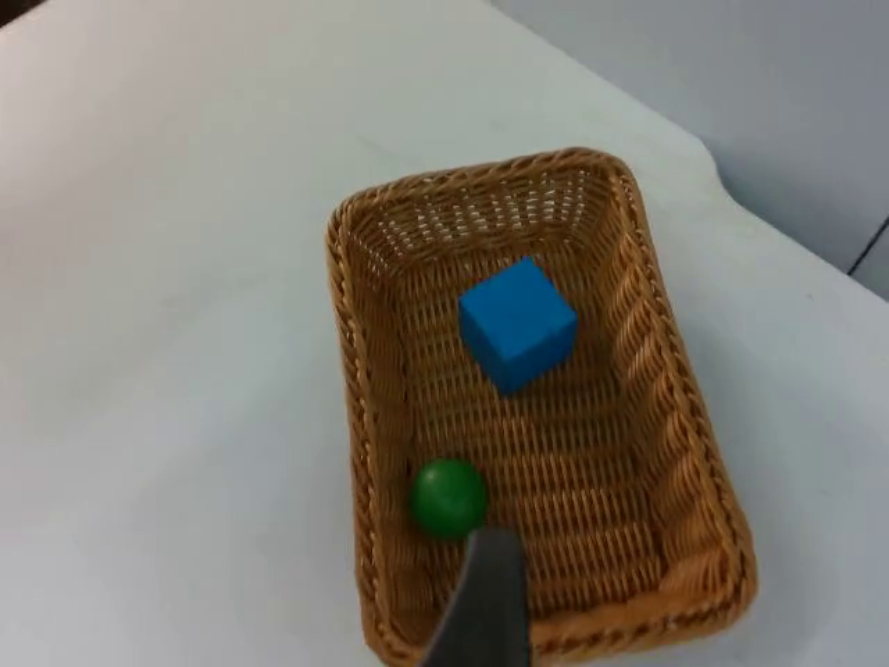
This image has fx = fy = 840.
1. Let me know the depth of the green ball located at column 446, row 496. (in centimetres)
44.6 centimetres
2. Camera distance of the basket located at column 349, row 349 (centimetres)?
47.8 centimetres
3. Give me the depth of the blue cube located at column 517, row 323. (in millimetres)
474 millimetres
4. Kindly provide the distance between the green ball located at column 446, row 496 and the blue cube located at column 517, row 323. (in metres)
0.105 metres
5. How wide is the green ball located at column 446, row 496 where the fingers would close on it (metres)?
0.042 metres
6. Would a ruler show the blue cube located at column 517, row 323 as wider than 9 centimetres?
no
